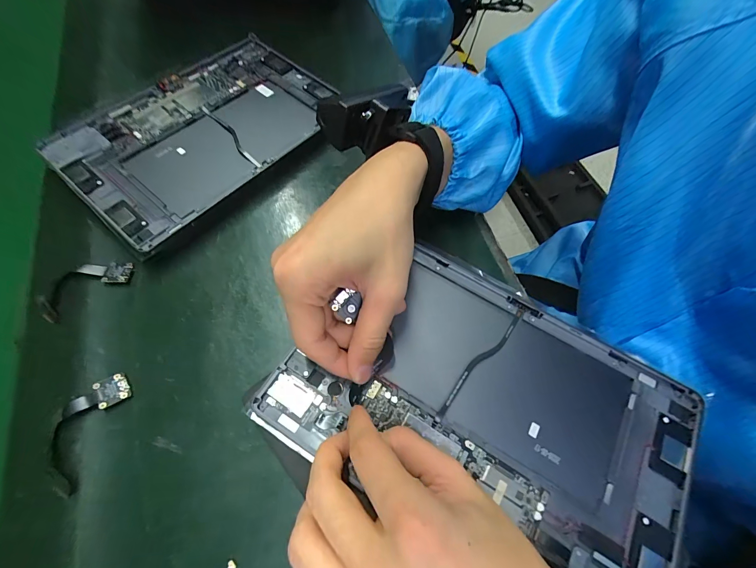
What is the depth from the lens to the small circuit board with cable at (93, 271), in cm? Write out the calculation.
Edge pixels: (41, 313), (133, 263)
Actual span across the view ≈ 8.3 cm
Span in pixels = sqrt((133 - 41)^2 + (313 - 263)^2) = 105 px
Focal length ≈ 330 px
Distance = focal length * actual span / span in pixels = 330 * 8.3 / 105 = 26.1 cm
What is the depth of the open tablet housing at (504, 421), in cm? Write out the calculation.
Edge pixels: (245, 395), (684, 529)
Actual span across the view ≈ 31.6 cm
Span in pixels = sqrt((684 - 245)^2 + (529 - 395)^2) = 459 px
Distance = focal length * actual span / span in pixels = 330 * 31.6 / 459 = 22.7 cm
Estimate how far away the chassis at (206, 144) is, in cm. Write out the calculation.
Edge pixels: (87, 207), (290, 60)
Actual span across the view ≈ 25.5 cm
Span in pixels = sqrt((290 - 87)^2 + (207 - 60)^2) = 251 px
Distance = focal length * actual span / span in pixels = 330 * 25.5 / 251 = 33.5 cm
